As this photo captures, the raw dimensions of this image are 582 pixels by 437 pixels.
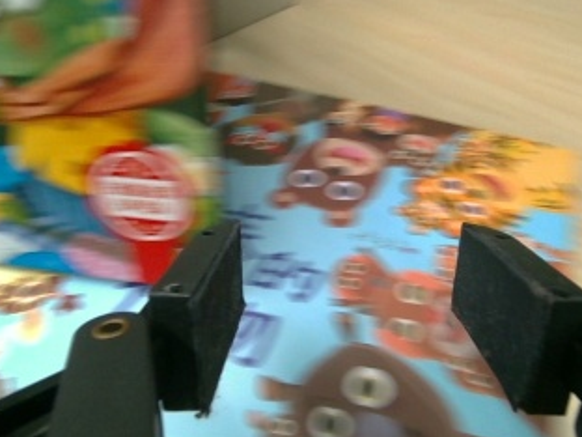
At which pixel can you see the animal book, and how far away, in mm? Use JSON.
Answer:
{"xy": [400, 277], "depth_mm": 146}

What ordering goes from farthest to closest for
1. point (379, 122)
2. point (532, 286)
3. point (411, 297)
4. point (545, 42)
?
point (545, 42)
point (379, 122)
point (411, 297)
point (532, 286)

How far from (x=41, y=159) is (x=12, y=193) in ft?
0.06

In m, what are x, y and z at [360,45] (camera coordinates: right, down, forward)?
(0.055, -0.135, 0.314)

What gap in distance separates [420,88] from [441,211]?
14.0cm

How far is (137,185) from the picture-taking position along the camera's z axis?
0.13 metres

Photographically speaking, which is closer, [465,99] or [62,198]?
[62,198]

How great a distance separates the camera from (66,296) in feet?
0.50

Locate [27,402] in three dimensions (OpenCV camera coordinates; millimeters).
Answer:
(-40, 28, 62)

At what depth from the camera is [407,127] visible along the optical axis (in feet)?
0.65

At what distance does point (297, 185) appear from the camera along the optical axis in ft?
0.59

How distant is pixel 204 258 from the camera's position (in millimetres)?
80

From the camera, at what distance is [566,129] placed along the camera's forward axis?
0.23 meters

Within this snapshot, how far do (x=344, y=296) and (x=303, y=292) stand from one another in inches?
0.58

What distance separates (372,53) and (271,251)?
0.21m

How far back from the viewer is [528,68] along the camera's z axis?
0.28m

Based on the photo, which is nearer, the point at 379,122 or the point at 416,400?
the point at 416,400

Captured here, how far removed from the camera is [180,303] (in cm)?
6.6
